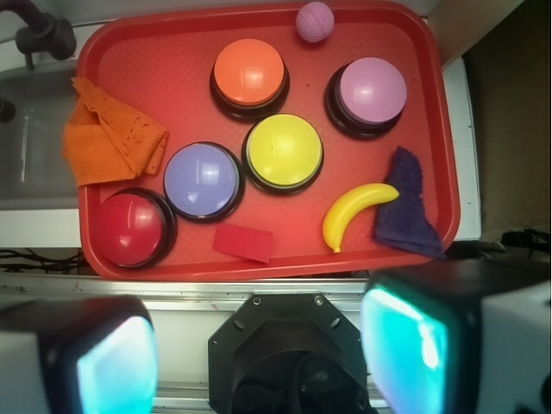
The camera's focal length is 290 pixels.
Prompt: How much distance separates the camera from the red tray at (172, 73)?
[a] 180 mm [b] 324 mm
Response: [b] 324 mm

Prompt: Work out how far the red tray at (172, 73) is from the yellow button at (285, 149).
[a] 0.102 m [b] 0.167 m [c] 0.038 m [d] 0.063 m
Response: [b] 0.167 m

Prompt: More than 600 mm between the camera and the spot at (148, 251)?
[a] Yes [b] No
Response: [b] No

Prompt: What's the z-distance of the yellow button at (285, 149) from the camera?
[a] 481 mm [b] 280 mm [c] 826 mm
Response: [b] 280 mm

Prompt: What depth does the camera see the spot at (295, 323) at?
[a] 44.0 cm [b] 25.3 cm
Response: [b] 25.3 cm

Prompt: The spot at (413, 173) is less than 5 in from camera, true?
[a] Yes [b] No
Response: [b] No

